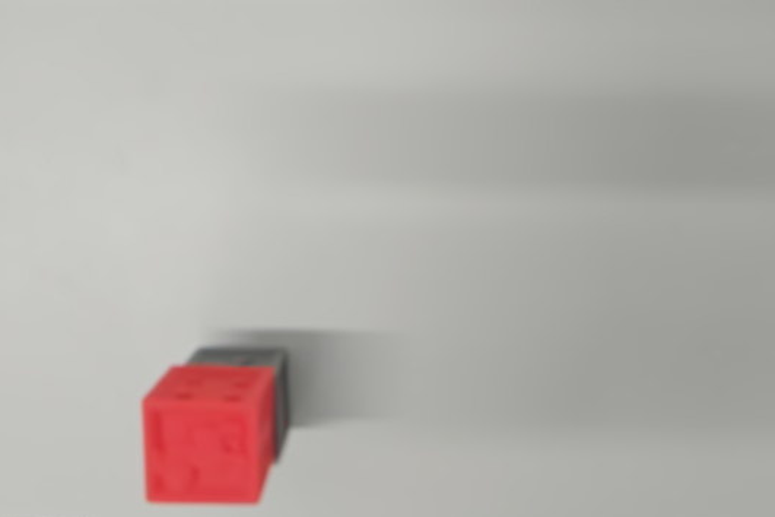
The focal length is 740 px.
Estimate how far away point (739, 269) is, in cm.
44.7
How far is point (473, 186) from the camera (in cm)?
43.1
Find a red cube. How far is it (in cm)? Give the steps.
Position in the image: (209, 415)
Endpoints: (145, 433), (273, 433)
Apparent size = 273 - 145 = 128 px
Physical size ~ 6.4 cm
Distance from the camera = focal length * physical size / apparent size = 740 * 6.4 / 128 = 37.0 cm
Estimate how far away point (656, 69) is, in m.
0.417
